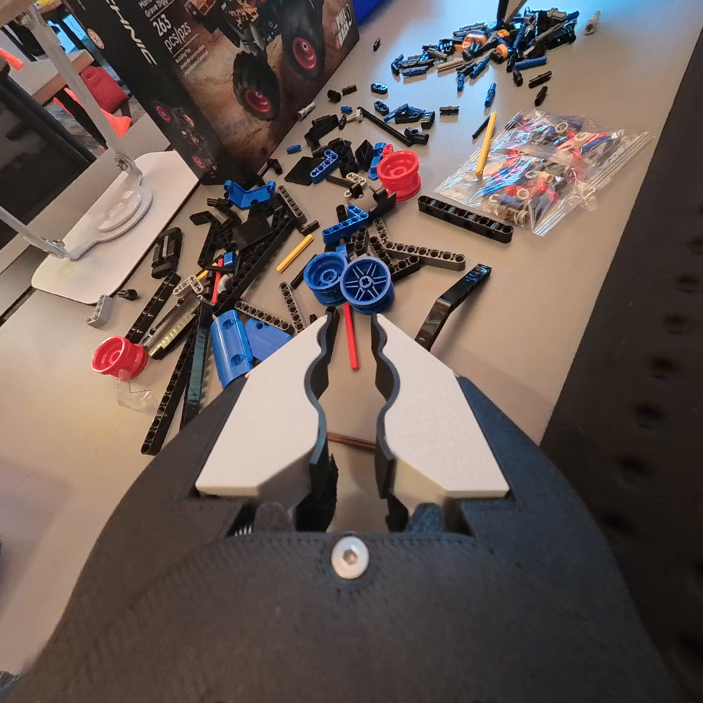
Determine whether the red axle at pixel (350, 342) is located at a distance greater than 27 cm from the camera.
=> No.
Determine whether point (187, 494) is located at a distance greater than 3 cm from the camera.
=> Yes.
Determine whether point (340, 5) is located at a distance greater than 20 cm from the camera.
=> Yes.
